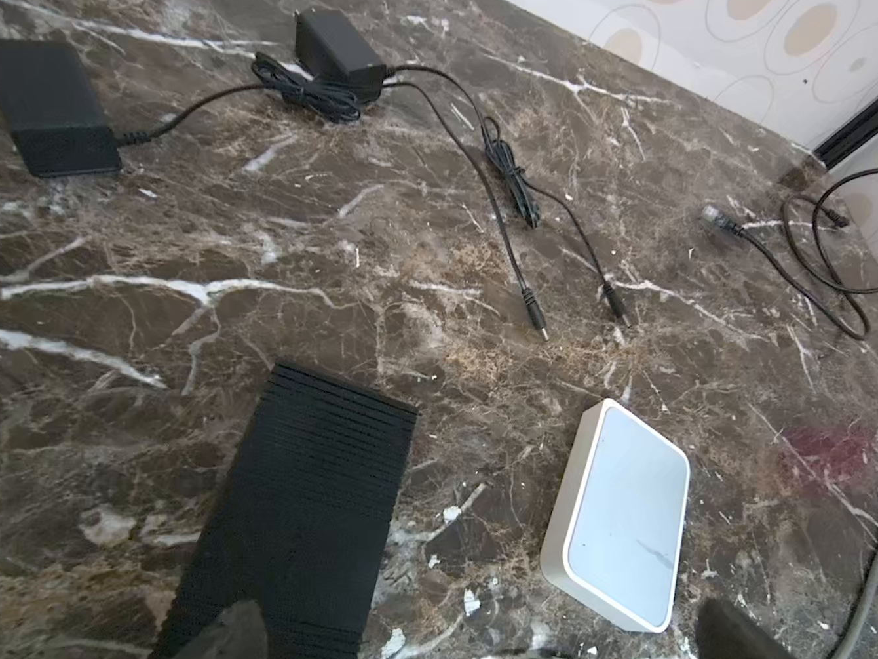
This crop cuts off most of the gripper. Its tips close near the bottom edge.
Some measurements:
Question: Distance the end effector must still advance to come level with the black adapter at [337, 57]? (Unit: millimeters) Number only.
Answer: 271

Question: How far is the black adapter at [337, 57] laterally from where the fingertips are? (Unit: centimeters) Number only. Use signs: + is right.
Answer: -8.4

